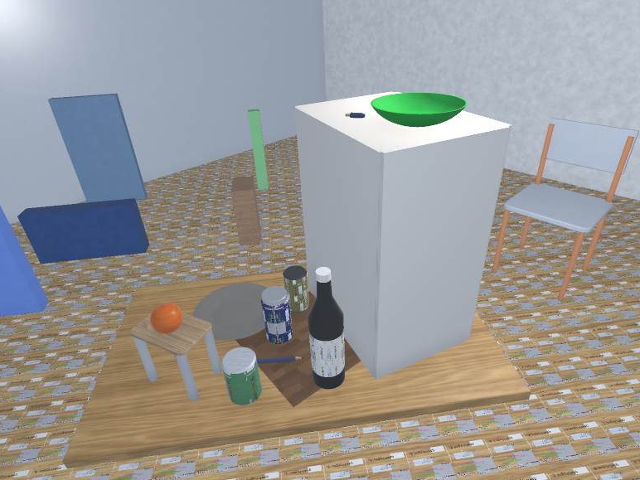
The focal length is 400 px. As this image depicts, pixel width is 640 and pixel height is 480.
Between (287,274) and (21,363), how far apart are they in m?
1.751

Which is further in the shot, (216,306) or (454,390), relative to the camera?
(216,306)

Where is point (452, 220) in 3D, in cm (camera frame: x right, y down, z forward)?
(26.0, -3.9, 79.6)

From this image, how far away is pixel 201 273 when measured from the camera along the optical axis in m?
2.607

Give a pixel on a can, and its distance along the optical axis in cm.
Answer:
(297, 288), 109.7 cm

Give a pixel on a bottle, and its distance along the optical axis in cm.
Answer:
(327, 335), 83.2 cm

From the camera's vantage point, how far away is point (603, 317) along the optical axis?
2095 mm

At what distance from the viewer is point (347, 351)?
3.324ft

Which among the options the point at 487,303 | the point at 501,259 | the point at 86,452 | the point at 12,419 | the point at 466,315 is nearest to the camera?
the point at 86,452

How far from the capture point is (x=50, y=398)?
5.994ft

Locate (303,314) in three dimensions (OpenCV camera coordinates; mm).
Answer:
(-48, 210, 1138)

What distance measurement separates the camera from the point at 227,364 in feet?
2.796

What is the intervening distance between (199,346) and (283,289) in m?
0.275

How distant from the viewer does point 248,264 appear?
2671 mm

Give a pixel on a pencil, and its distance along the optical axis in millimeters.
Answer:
(278, 360), 988 millimeters

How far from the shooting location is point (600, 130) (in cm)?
211.1

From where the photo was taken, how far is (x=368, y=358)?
93.6 centimetres

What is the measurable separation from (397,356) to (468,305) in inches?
8.24

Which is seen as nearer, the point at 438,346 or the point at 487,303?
the point at 438,346

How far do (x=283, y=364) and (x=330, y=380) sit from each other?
0.457 ft

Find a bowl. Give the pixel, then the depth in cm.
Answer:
[418,106], 85.9 cm
